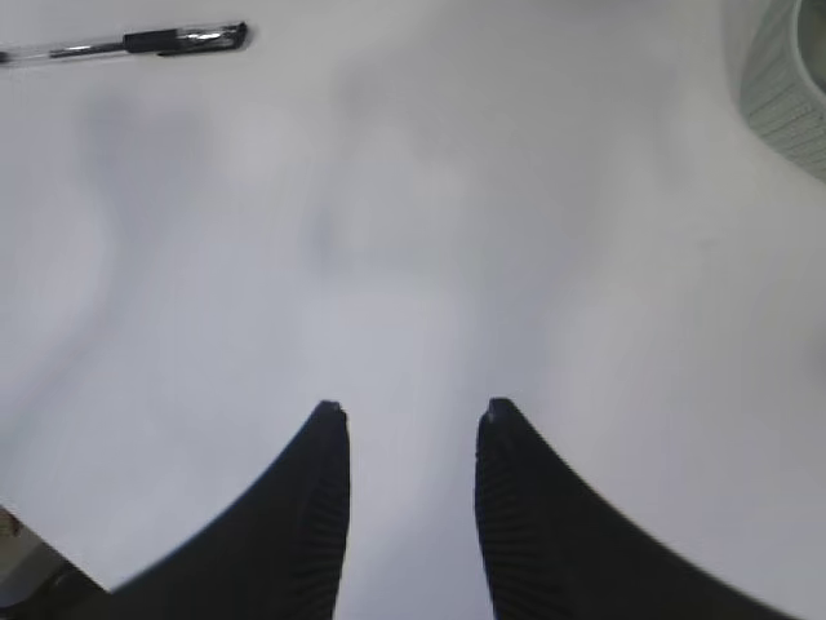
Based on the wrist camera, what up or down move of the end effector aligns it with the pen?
Shift 50 millimeters up to line up.

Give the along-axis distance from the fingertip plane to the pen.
274 millimeters forward.

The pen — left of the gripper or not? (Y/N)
Y

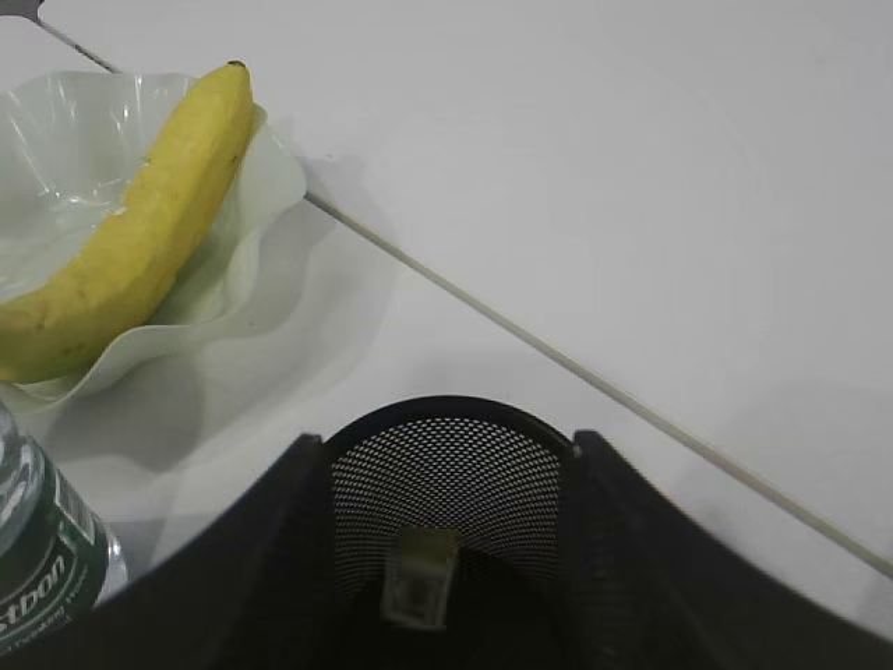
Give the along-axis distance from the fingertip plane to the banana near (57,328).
155 millimeters forward.

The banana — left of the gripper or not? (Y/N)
Y

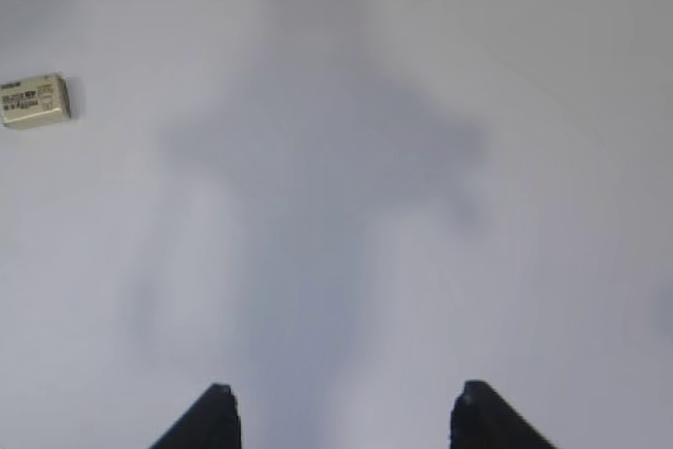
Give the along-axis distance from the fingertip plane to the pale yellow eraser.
239 millimeters forward.

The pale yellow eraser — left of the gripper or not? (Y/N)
Y

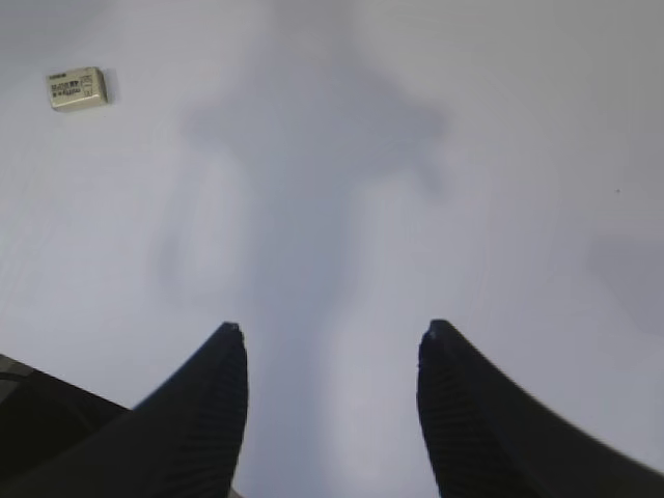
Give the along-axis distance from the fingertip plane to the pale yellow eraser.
239 millimeters forward.

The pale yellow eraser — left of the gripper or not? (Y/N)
Y

